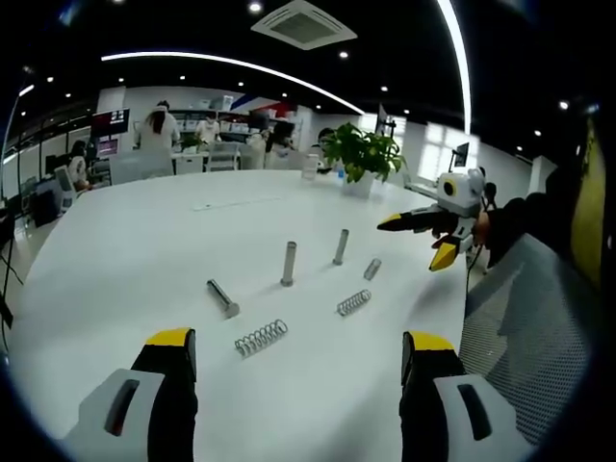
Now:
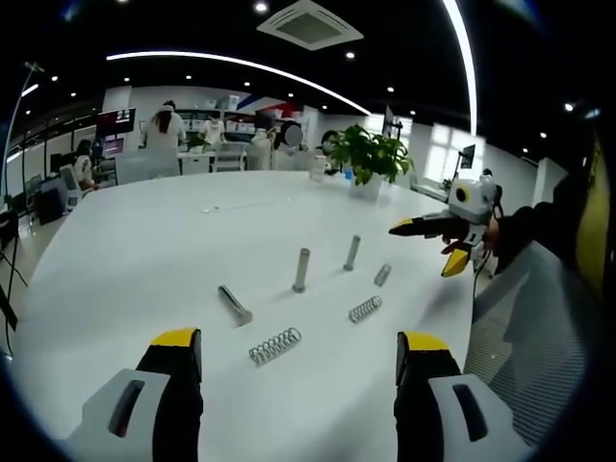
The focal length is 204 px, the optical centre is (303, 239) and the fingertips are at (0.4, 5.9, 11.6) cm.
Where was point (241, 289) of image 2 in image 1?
[229, 283]
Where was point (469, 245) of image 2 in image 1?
[457, 239]
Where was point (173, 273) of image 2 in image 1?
[165, 270]
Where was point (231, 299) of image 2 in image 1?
[219, 293]
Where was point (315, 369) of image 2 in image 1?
[302, 361]
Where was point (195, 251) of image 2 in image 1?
[187, 248]
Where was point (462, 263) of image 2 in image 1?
[450, 256]
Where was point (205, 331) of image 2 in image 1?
[197, 329]
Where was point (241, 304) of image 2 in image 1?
[228, 297]
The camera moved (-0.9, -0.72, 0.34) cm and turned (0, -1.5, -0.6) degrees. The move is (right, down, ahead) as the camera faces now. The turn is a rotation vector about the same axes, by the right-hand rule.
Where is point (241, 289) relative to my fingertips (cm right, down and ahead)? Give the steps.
In image 1: (229, 283)
Lens distortion: small
Corrected for the turn = (229, 283) rotated by (0, 1.5, 0.6) degrees = (235, 282)
Disparity in y = 282 - 289 = -7 px, too small to triangulate
Estimated depth ~ 24.3 cm
Right of the camera ~ -7.8 cm
Down from the camera ~ 6.4 cm
From the fingertips = (right, down, depth) - fingertips = (-7.8, 6.4, 24.3) - (0.4, 5.9, 11.6) = (-8.2, 0.5, 12.7) cm
Is that point where the fingertips would close? no
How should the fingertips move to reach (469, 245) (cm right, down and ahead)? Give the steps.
In image 1: (457, 239)
Lens distortion: too large to triangulate
Estimated depth ~ 22.0 cm
Right of the camera ~ 23.6 cm
Down from the camera ~ 0.9 cm
From the fingertips = (right, down, depth) - fingertips = (23.6, 0.9, 22.0) - (0.4, 5.9, 11.6) = (23.2, -5.0, 10.4) cm
Is that point where the fingertips would close? no
